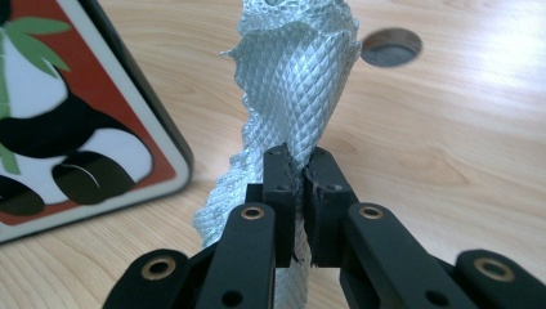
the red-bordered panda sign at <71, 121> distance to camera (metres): 0.166
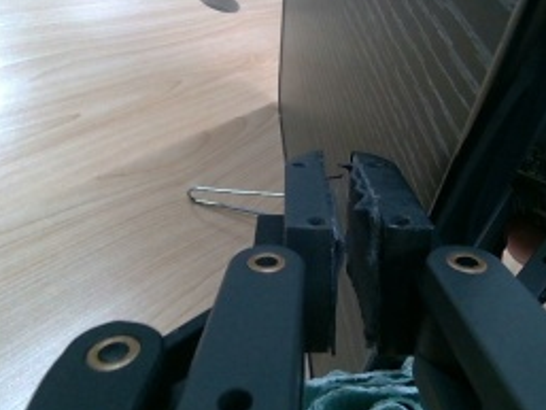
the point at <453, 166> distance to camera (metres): 0.080
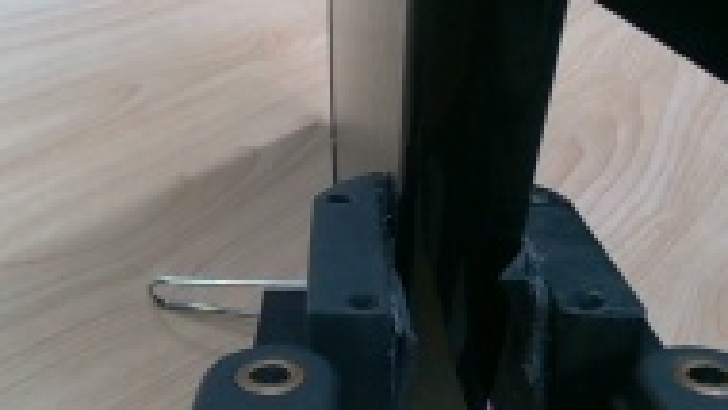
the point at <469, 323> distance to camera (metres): 0.089
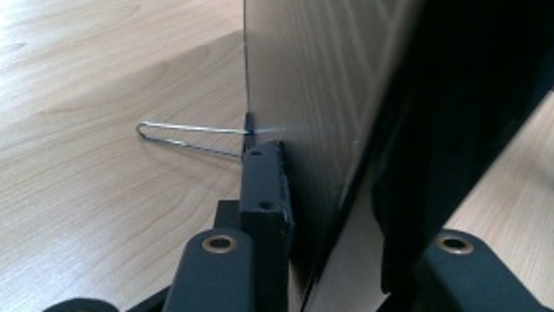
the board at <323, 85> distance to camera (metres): 0.070
